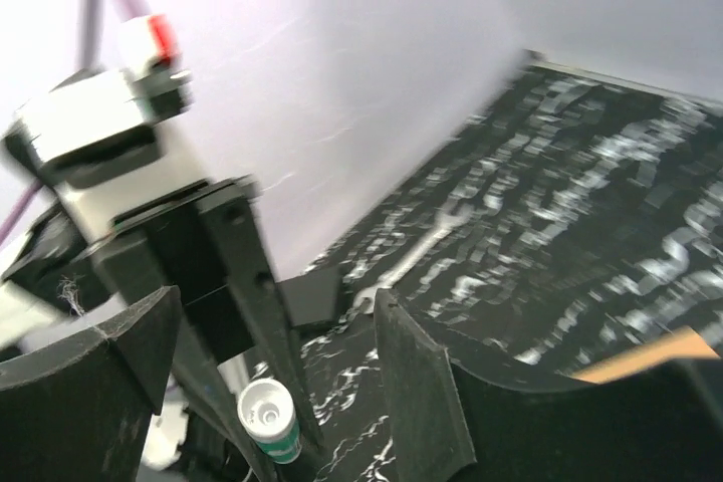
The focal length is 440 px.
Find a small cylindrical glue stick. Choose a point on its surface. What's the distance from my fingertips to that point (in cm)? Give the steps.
Where the fingertips would meet: at (274, 297), depth ≈ 14.9 cm
Small cylindrical glue stick: at (266, 404), depth ≈ 15.7 cm
Forward = object depth - fingertip depth = 15.7 - 14.9 = 0.8 cm
Right of the fingertips ≈ -0.3 cm
Down from the fingertips ≈ 4.0 cm
Total distance = √(forward² + right² + down²) = √(0.8² + (-0.3)² + 4.0²) = 4.1 cm
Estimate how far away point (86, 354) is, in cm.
8.6
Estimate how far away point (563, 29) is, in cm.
65.7
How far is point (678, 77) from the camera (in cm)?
53.8
